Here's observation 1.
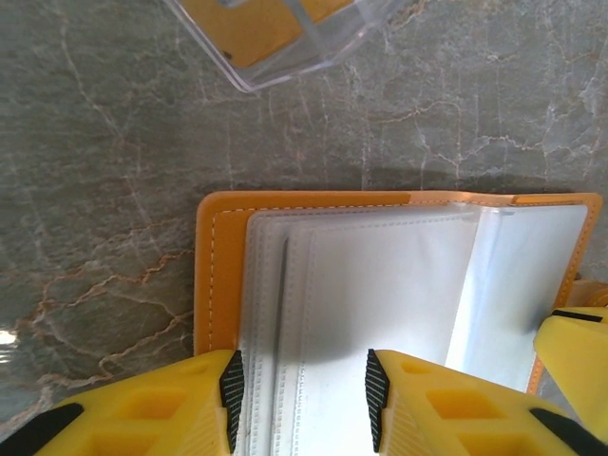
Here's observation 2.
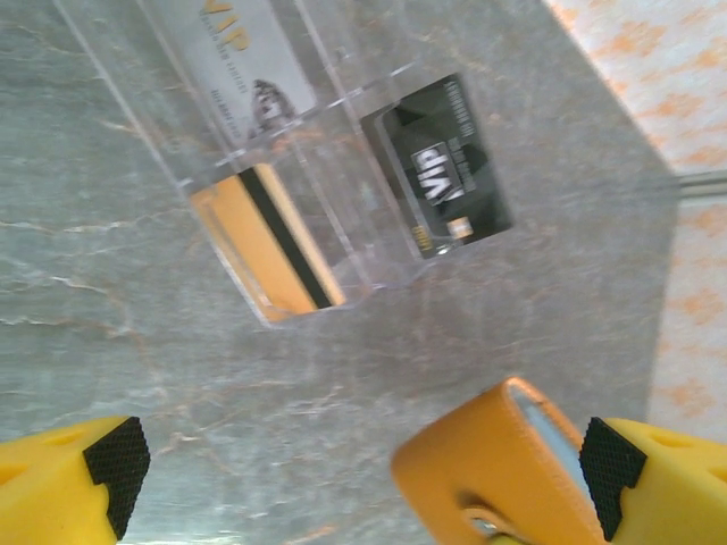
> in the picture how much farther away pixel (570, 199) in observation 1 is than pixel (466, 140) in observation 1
2.5 cm.
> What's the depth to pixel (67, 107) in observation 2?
Estimated at 20.8 cm.
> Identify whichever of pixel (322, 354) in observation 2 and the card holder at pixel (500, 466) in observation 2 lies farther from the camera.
That would be pixel (322, 354) in observation 2.
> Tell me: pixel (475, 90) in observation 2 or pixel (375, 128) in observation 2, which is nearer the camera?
Closer: pixel (375, 128) in observation 2
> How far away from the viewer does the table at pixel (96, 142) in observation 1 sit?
Roughly 7.3 cm.
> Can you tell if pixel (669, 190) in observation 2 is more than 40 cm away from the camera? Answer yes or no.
yes
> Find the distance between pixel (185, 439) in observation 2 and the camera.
The depth is 24.6 cm.
